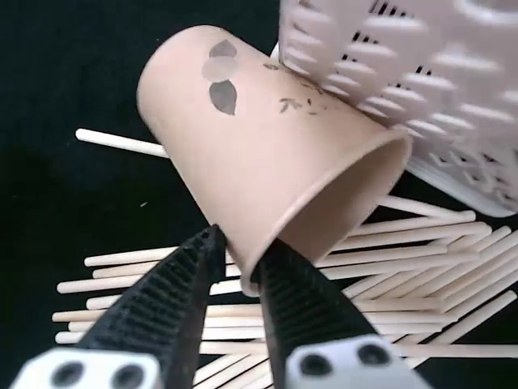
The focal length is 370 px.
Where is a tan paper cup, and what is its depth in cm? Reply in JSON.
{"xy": [273, 129], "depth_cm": 12.1}
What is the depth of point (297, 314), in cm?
9.5
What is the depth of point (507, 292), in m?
0.179
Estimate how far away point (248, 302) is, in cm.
18.7
